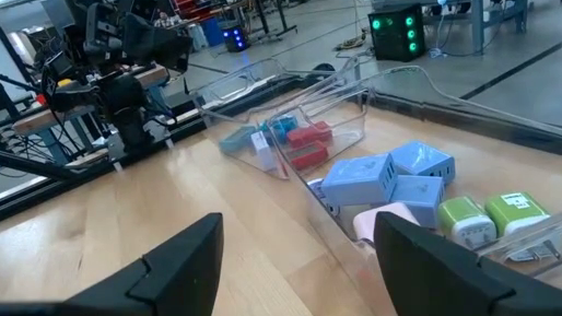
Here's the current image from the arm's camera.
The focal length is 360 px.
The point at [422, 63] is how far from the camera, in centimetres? 335.1 centimetres
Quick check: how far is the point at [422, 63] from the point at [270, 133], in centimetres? 319.0 centimetres
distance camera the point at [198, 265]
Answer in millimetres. 79 millimetres
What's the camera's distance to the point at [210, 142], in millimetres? 665 millimetres
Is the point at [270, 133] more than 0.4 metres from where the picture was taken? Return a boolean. true
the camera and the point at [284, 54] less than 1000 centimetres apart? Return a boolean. true
